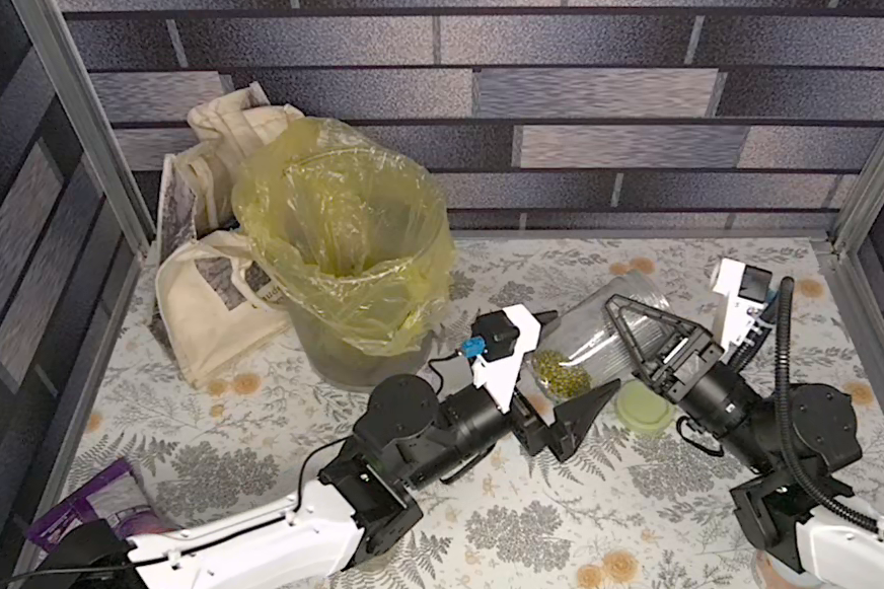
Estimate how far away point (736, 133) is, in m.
1.129
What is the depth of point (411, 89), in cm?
107.4
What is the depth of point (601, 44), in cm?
102.2
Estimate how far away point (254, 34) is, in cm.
99.8
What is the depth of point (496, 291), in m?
1.162
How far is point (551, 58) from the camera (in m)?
1.037
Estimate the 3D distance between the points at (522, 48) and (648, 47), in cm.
17.5
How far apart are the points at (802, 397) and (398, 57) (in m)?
0.709
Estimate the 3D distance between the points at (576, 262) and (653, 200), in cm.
17.1
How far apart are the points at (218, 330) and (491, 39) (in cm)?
55.5
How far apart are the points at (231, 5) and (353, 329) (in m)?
0.463
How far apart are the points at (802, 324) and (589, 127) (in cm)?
44.5
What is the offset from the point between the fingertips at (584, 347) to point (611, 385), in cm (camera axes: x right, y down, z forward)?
1.8, 3.2, -3.8
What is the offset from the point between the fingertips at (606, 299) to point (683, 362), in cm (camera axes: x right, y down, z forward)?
5.3, 5.3, -6.2
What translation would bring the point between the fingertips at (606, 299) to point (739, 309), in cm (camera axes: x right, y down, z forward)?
11.6, 0.9, -1.9
